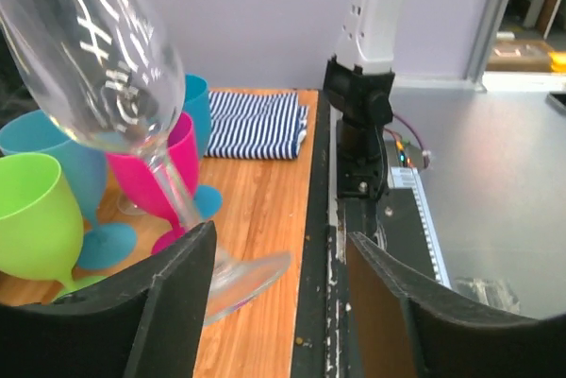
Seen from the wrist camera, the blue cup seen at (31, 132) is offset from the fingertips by 249 mm left.
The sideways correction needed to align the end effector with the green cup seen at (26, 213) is 181 mm left.
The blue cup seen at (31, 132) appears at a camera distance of 358 mm.
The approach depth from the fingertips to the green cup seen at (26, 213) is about 67 mm.
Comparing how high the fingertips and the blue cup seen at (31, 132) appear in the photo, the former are lower.
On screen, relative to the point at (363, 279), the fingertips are higher.
